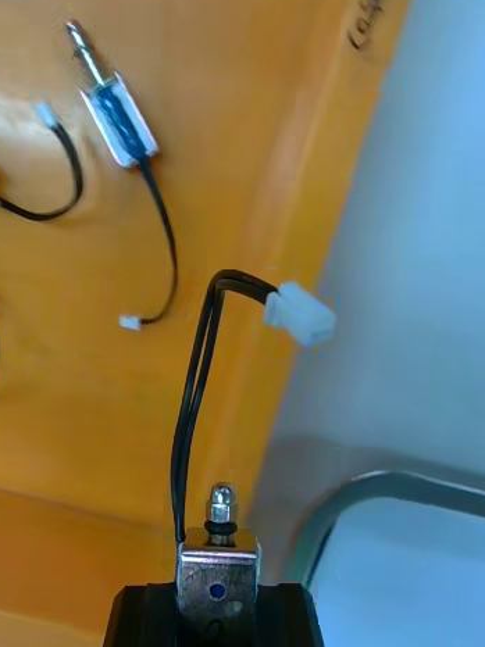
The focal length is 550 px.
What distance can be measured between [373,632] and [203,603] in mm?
213

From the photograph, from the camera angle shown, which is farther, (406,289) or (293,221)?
(406,289)

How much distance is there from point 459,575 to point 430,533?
2.8 cm

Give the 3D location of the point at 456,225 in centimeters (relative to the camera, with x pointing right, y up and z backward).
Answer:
(8.8, 4.0, -22.9)

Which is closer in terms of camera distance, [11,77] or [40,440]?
[11,77]

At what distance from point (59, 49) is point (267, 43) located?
0.257 ft

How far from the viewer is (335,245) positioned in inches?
8.98

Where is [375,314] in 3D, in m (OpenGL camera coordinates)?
(0.056, 0.004, -0.235)

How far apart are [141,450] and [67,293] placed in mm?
76

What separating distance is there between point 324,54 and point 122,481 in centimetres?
18.6

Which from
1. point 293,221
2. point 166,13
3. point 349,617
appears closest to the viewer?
point 293,221

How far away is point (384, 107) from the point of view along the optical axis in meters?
0.218

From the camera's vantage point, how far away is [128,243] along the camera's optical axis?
220mm

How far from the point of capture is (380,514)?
25.1 cm

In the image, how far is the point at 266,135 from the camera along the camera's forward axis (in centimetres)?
21.5

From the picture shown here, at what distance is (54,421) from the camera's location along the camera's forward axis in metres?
0.234

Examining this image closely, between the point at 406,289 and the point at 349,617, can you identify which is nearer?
the point at 406,289

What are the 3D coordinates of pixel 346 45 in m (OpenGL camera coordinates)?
(0.028, 0.074, -0.149)

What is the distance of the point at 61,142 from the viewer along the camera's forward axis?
0.682 ft

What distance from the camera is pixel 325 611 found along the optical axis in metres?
0.260

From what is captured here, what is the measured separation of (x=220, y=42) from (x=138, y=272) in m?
0.093

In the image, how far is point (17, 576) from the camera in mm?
196

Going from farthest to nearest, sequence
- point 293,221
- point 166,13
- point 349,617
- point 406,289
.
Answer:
point 349,617 > point 406,289 > point 166,13 > point 293,221
